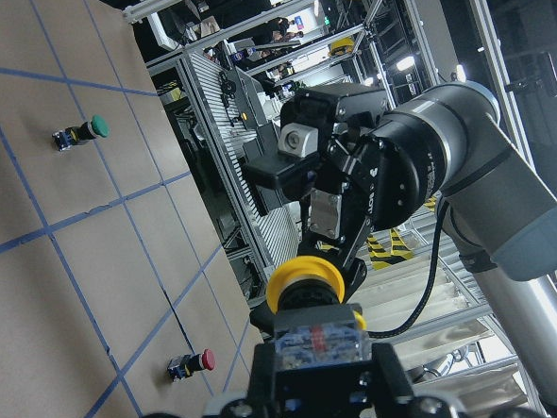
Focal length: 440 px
### Estimate the camera's range to the spot at pixel (434, 185). Report lengths in centimeters. No need to be exact.
31 cm

### Need depth of the spot at pixel (482, 118) from the camera. Report lengths in centimeters. No need to be exact.
38 cm

### Camera-wise, the spot at pixel (46, 372) or the spot at pixel (43, 199), which is closer?
the spot at pixel (46, 372)

### How far does the spot at pixel (263, 412) lie from the point of view of this shot? Report lengths in centimeters. No need to be exact.
11 cm

### I'd like the distance from the camera to the spot at pixel (49, 110). Report lengths in centimeters. No need to be exact.
74 cm

### Work out how far the spot at pixel (236, 302) is from the camera's viewpoint. Report lengths in centimeters. No need to be exact.
131 cm

### Any idea how far the spot at pixel (434, 185) is from the spot at pixel (263, 412)? Report lengths in centimeters. No need to be exact.
24 cm

